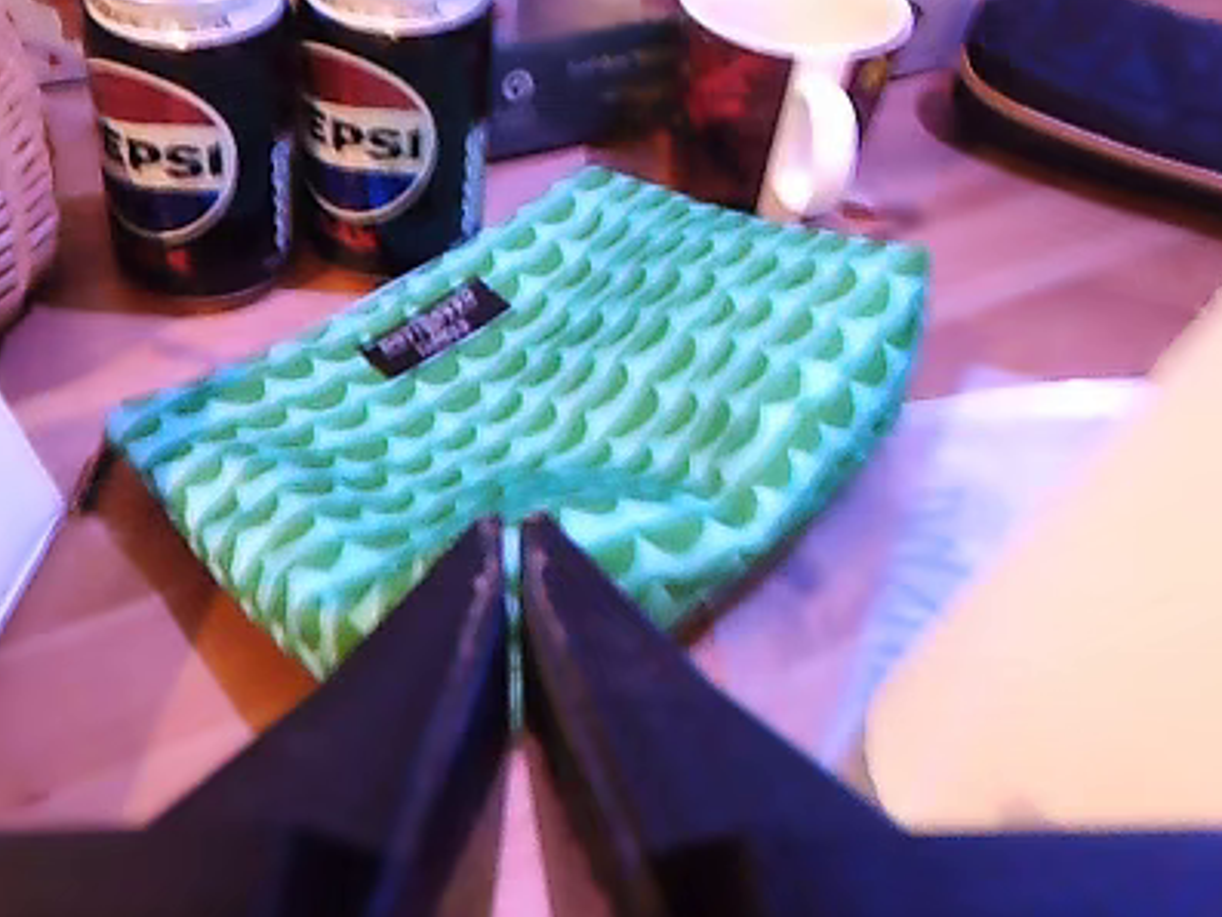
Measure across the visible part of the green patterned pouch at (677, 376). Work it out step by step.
Real size ≈ 22.4 cm
Endpoints: (239, 600), (924, 250)
Size in pixels = √((924 - 239)² + (600 - 250)²) = 769 px
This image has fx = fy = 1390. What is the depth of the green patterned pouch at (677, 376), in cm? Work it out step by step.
Depth = focal length · real size / size in pixels = 1390 · 22.4 / 769 = 40.5 cm
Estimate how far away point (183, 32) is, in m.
0.413
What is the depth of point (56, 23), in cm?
56.7
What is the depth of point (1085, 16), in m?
0.569
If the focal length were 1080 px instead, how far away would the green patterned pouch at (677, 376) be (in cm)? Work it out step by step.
Depth = focal length · real size / size in pixels = 1080 · 22.4 / 769 = 31.5 cm
